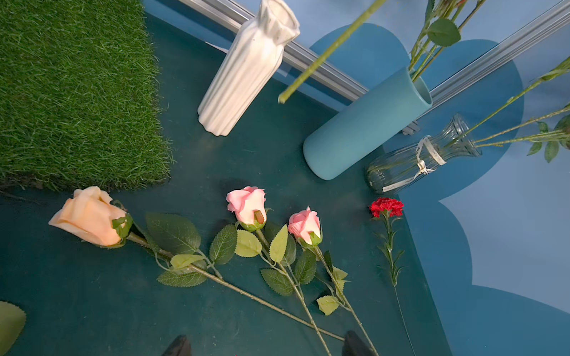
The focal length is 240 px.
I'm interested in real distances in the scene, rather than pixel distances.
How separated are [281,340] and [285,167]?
25.6 cm

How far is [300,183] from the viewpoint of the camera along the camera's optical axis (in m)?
0.449

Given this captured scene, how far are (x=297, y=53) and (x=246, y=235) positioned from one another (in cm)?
33.5

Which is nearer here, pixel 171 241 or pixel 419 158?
pixel 171 241

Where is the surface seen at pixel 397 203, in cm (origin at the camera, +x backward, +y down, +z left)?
(-55.0, 5.6, -24.6)

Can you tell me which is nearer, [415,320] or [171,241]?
[171,241]

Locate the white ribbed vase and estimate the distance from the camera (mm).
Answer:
(248, 63), 278 mm

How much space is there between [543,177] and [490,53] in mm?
295

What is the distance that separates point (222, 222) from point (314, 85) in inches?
15.23

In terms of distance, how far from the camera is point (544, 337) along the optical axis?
1.606ft

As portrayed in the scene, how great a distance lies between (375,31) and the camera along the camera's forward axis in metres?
0.533

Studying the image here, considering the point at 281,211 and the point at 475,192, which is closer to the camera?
the point at 281,211

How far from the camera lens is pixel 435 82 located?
70.8 centimetres

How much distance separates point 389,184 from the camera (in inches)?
23.15

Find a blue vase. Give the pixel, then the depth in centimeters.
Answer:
(366, 124), 40.6 centimeters

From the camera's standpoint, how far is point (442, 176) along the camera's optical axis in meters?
0.686

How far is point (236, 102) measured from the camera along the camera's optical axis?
0.317 m

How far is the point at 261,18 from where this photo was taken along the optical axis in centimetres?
25.9

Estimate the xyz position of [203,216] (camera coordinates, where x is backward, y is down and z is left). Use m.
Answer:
(-0.302, 0.047, 0.107)

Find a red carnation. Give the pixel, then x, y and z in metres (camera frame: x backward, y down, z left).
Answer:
[386, 206], at (-0.550, 0.062, -0.223)
